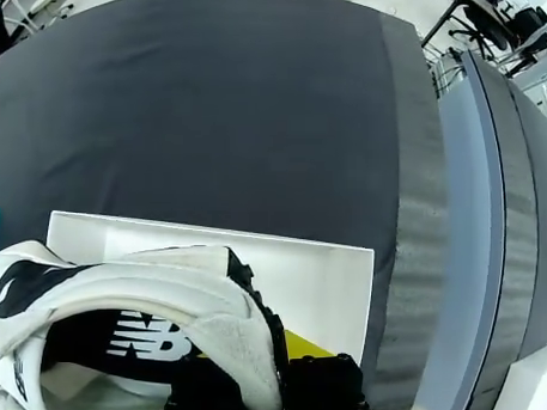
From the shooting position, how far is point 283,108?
0.419 metres

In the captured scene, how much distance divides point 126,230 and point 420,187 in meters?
0.520

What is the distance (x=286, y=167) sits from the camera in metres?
0.399

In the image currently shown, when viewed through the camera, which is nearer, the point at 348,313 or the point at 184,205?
the point at 348,313

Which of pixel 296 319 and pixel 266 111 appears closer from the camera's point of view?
pixel 296 319

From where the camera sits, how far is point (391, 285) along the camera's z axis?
0.381 m

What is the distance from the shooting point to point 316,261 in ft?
1.228

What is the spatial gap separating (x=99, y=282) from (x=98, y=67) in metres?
0.592

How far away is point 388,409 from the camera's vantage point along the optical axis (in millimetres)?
337

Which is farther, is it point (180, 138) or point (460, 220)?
point (460, 220)

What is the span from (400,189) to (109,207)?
504 mm

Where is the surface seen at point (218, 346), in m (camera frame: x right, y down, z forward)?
(-0.018, 0.046, 0.072)

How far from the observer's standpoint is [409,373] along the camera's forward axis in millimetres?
354

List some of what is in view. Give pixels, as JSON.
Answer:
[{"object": "lighter grey band", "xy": [413, 182]}]

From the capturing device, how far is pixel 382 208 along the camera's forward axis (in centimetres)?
40.1

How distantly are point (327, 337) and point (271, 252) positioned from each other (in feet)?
0.498

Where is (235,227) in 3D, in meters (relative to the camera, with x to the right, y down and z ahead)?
(-0.057, 0.034, 0.375)

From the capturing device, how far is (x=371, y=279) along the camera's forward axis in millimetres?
233
